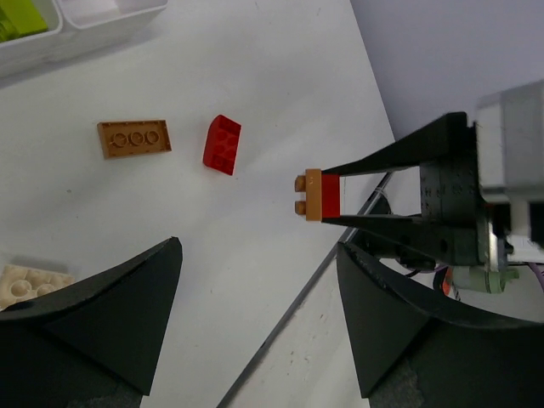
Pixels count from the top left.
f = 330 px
In this photo, of point (x=331, y=173) and point (x=365, y=186), the one closer to the camera is point (x=331, y=173).
Depth comparison of point (x=174, y=336) and point (x=231, y=272): the farther is point (x=231, y=272).
Point (x=59, y=241) lies at roughly twenty-seven centimetres from the camera.
Of point (x=188, y=42) and point (x=99, y=134), the camera is closer to point (x=99, y=134).
